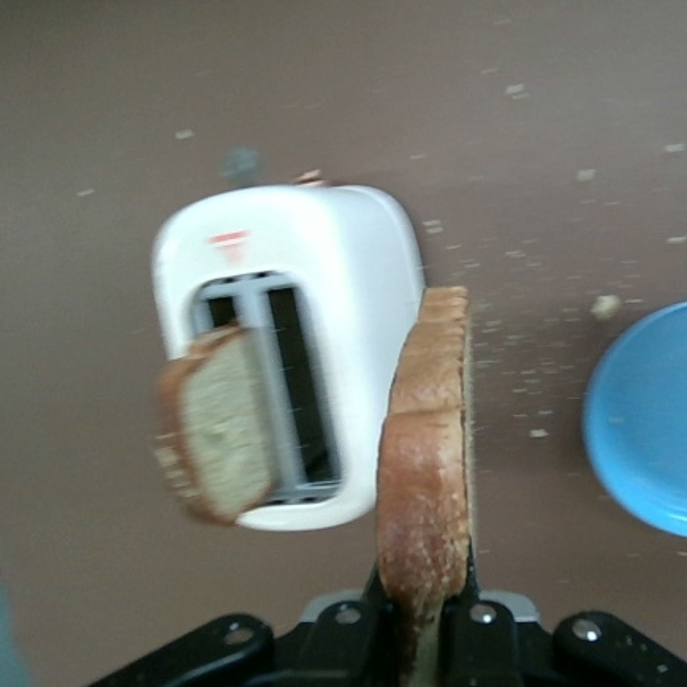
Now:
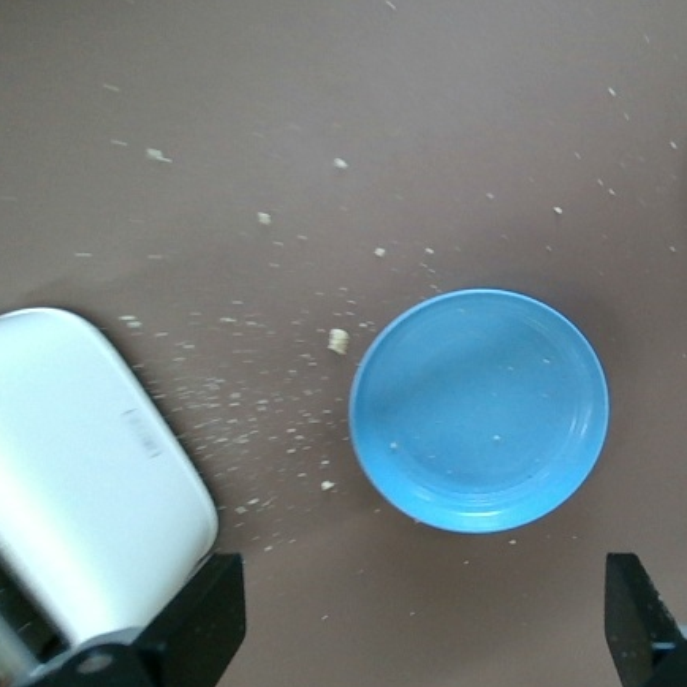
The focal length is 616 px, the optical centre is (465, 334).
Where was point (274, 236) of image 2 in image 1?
[584, 194]
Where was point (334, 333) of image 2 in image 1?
[603, 299]
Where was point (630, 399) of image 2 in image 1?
out of view
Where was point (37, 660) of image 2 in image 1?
[304, 476]
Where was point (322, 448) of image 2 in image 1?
[546, 399]
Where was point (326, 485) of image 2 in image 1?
[536, 433]
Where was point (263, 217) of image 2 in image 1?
[582, 175]
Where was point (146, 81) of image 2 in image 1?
[533, 24]
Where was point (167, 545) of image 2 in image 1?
hidden
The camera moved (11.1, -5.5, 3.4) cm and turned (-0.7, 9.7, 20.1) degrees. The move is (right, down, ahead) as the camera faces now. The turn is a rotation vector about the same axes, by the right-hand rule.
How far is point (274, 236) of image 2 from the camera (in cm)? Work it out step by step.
In image 1: (584, 194)
Lens distortion: small
With the camera's turn undone = (584, 194) rotated by (0.7, -9.7, -20.1) degrees = (425, 174)
Shift in x = 425 - 274 = 151 px
Pixels from centre = 425 - 465 = -40 px
Depth = (focal length × move right - pixels from centre × move ahead) / shift = (616 × 11.1 - (-40) × 3.4) / 151 = (6837.6 - (-136)) / 151 = 6973.6 / 151 = 46.2 cm
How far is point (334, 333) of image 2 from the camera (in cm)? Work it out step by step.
In image 1: (603, 299)
Lens distortion: small
With the camera's turn undone = (603, 299) rotated by (0.7, -9.7, -20.1) degrees = (478, 266)
Shift in x = 478 - 334 = 144 px
Pixels from centre = 478 - 465 = 13 px
Depth = (focal length × move right - pixels from centre × move ahead) / shift = (616 × 11.1 - 13 × 3.4) / 144 = (6837.6 - 44.2) / 144 = 6793.4 / 144 = 47.2 cm
